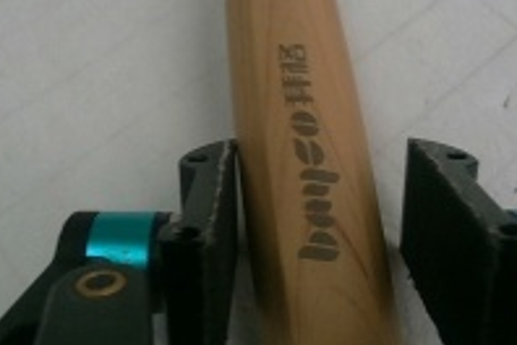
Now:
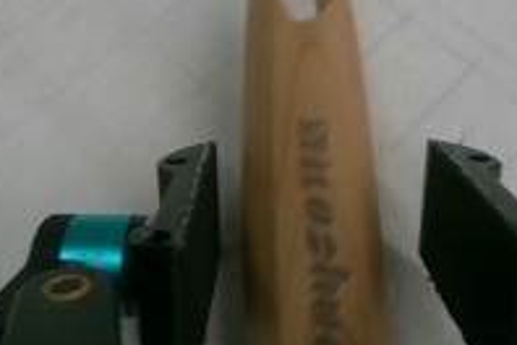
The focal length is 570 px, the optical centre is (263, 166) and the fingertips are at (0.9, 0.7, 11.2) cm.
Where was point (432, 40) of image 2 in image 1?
[482, 6]
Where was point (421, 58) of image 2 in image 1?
[471, 22]
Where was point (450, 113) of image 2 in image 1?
[497, 73]
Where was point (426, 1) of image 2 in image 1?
out of view
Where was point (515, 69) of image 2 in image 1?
out of view
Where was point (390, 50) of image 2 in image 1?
[440, 13]
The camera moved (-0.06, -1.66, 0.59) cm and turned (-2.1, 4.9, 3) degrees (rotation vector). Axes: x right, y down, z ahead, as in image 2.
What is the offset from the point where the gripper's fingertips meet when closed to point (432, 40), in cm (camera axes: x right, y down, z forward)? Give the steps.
In image 1: (482, 6)
Lens distortion: small
With the camera's turn undone = (482, 6) rotated by (2.1, -4.9, -3) degrees = (421, -22)
Shift in y = -22 − 40 = -62 px
Pixels from centre = -22 − 166 = -188 px
Depth = (focal length × move down − pixels from centre × move ahead) / shift = (570 × (-1.66) − (-188) × 0.59) / (-62) = (-946.2 − (-110.92)) / (-62) = -835.28 / (-62) = 13.5 cm
Right of the camera = (x − centre x) × depth / focal length = (432 − 263) × 13.5 / 570 = 4.0 cm
Down from the camera = (y − centre y) × depth / focal length = (40 − 166) × 13.5 / 570 = -3.0 cm
Offset = (right, down, depth) − fingertips = (4.0, -3.0, 13.5) − (0.9, 0.7, 11.2) = (3.1, -3.7, 2.3) cm
Between the fingers? no
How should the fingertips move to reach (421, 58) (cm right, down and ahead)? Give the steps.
In image 1: (471, 22)
Lens distortion: small
With the camera's turn undone = (471, 22) rotated by (2.1, -4.9, -3) degrees = (411, -6)
Shift in y = -6 − 58 = -64 px
Pixels from centre = -6 − 166 = -172 px
Depth = (focal length × move down − pixels from centre × move ahead) / shift = (570 × (-1.66) − (-172) × 0.59) / (-64) = (-946.2 − (-101.48)) / (-64) = -844.72 / (-64) = 13.2 cm
Right of the camera = (x − centre x) × depth / focal length = (421 − 263) × 13.2 / 570 = 3.7 cm
Down from the camera = (y − centre y) × depth / focal length = (58 − 166) × 13.2 / 570 = -2.5 cm
Offset = (right, down, depth) − fingertips = (3.7, -2.5, 13.2) − (0.9, 0.7, 11.2) = (2.8, -3.2, 2.0) cm
Between the fingers? no
